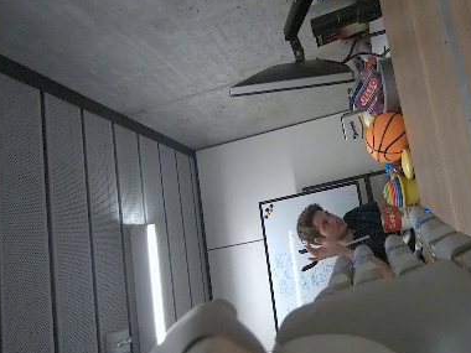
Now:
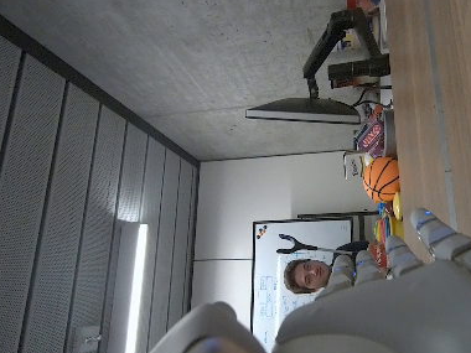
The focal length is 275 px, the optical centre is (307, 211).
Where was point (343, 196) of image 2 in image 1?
[347, 160]
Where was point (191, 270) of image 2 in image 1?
[206, 260]
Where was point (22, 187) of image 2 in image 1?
[22, 210]
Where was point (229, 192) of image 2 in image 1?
[230, 177]
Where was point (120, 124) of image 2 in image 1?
[107, 127]
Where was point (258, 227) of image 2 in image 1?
[264, 207]
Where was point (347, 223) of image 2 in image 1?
[353, 188]
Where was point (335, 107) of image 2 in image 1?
[324, 67]
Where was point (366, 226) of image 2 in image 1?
[373, 187]
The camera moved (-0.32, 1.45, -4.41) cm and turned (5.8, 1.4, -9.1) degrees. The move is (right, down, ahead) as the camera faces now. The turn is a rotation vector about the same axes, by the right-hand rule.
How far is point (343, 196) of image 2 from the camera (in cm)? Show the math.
In image 1: (347, 160)
Lens distortion: small
Without the rotation = (347, 160) rotated by (-5.8, -1.4, 9.1) degrees = (345, 195)
Shift in x = 345 − 343 = 2 px, too small to triangulate
Depth by eye ≈ 233.5 cm
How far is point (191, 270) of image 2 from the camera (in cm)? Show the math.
In image 1: (206, 260)
Lens distortion: small, but non-square pixels can throw off triangulation
Depth by eye ≈ 236.5 cm
